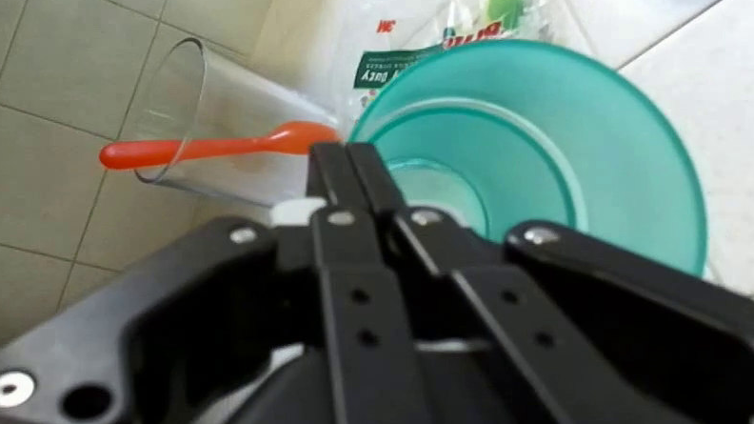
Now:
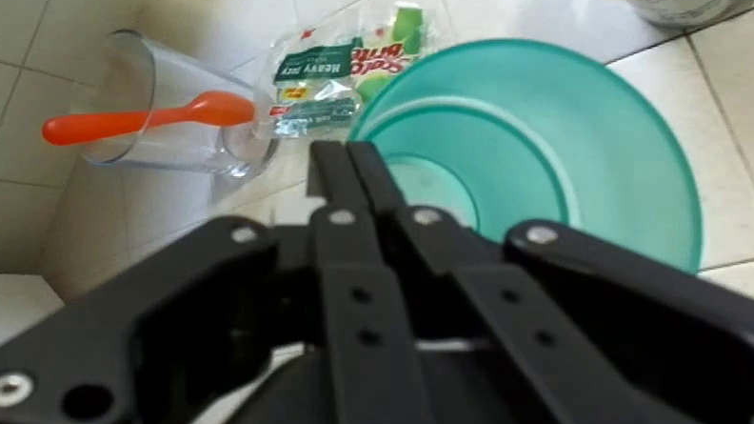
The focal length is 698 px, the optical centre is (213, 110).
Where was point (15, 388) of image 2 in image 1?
on the gripper
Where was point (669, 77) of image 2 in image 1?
out of view
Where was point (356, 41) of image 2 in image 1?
[447, 32]
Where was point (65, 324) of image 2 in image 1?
on the gripper
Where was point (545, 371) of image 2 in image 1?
on the gripper
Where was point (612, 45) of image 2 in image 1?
out of view
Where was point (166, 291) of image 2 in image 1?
on the gripper
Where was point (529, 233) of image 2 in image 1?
on the gripper
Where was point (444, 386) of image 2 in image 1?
on the gripper
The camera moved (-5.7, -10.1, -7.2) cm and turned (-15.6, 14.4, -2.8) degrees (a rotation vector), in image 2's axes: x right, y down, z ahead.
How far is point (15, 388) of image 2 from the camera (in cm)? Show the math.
Match in image 1: it moves with the camera, so can't triangulate
Depth ≈ 8.6 cm
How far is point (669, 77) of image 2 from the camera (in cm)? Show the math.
Match in image 1: out of view, so can't triangulate
Depth ≈ 34.4 cm
